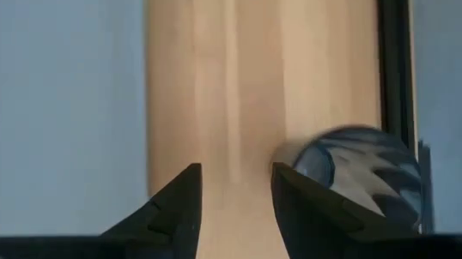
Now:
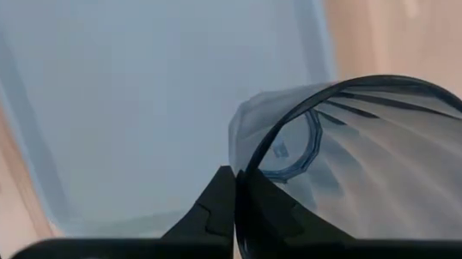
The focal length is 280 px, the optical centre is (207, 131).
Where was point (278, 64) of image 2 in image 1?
[107, 195]
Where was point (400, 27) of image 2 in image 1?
[227, 188]
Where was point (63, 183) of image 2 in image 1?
out of view
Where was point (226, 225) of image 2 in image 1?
on the gripper
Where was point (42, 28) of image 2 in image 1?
out of view
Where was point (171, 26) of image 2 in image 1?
[12, 132]
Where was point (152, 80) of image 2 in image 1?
out of view
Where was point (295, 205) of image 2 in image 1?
on the gripper
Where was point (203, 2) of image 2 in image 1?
[47, 118]
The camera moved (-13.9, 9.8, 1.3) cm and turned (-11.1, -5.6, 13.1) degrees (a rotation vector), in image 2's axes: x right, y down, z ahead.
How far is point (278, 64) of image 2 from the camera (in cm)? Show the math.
Same point in image 1: (107, 195)
Lens distortion: small
With the camera's turn undone = (107, 195) rotated by (11.1, 5.6, -13.1) degrees = (149, 156)
Shift in x = 149 − 278 = -129 px
Pixels from centre = 149 − 207 = -58 px
Depth = (focal length × move right − pixels from centre × move ahead) / shift = (280 × (-13.9) − (-58) × 1.3) / (-129) = (-3892 − (-75.4)) / (-129) = -3816.6 / (-129) = 29.6 cm
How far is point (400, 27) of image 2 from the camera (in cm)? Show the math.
Same point in image 1: (227, 188)
Lens distortion: small
With the camera's turn undone = (227, 188) rotated by (11.1, 5.6, -13.1) degrees = (260, 125)
Shift in x = 260 − 400 = -140 px
Pixels from centre = 260 − 207 = 53 px
Depth = (focal length × move right − pixels from centre × move ahead) / shift = (280 × (-13.9) − 53 × 1.3) / (-140) = (-3892 − 68.9) / (-140) = -3960.9 / (-140) = 28.3 cm
